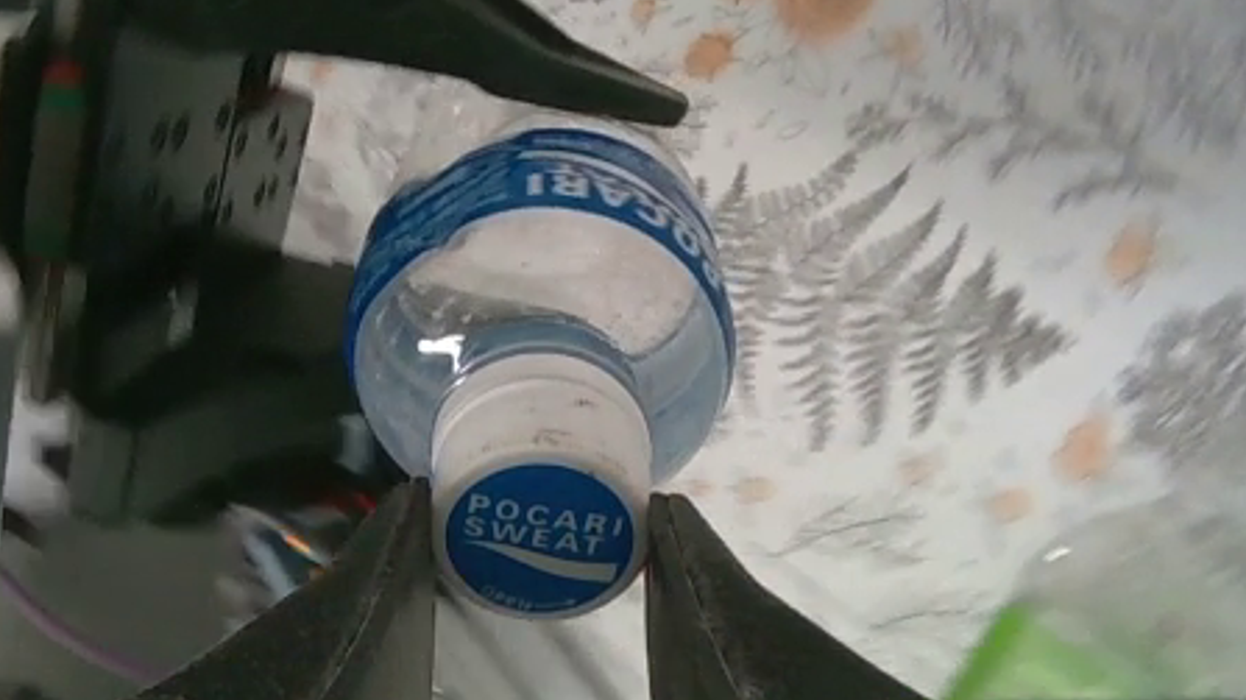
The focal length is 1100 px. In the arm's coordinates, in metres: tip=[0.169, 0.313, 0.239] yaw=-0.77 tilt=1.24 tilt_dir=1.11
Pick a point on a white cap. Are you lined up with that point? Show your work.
White cap: at (539, 442)
Going straight down, the gripper lands at: (1079, 585)
Error right in the image: about 0.011 m, ignoring height (the point only appears left of the landing spot because of the viewpoint)
Error up in the image: about 0.007 m
Image right, in the arm's axes = (cos(yaw), sin(yaw)) = (cos(-0.77), sin(-0.77)) = (0.718, -0.696)
Image up, in the arm's axes = (-sin(yaw), cos(yaw)) = (0.696, 0.718)
Move = error right * image right + error up * image up = 0.011 * (0.718, -0.696) + 0.007 * (0.696, 0.718) = (0.013, -0.003) m
Goal = tip + move = (0.169, 0.313) + (0.013, -0.003) = (0.182, 0.310) m
Length of the move = sqrt(0.013^2 + (-0.003)^2) = 0.013 m
Lined up (within 0.02 m)? 0.013 < 0.02, so yes
